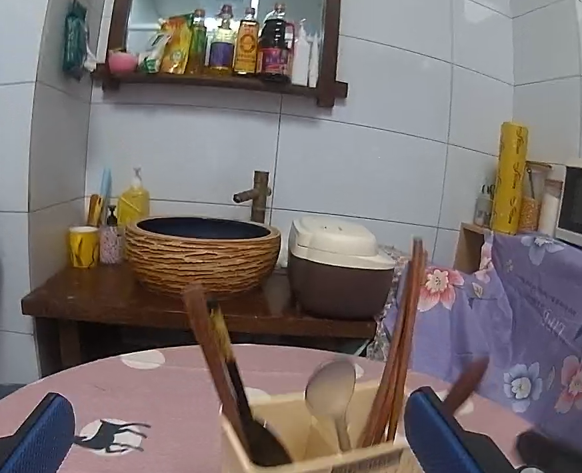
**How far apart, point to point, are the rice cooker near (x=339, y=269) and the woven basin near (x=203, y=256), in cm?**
28.2

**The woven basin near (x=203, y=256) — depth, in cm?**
83.3

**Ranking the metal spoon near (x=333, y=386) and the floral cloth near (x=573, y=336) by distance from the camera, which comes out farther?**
floral cloth

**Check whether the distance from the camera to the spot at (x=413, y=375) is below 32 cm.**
No.

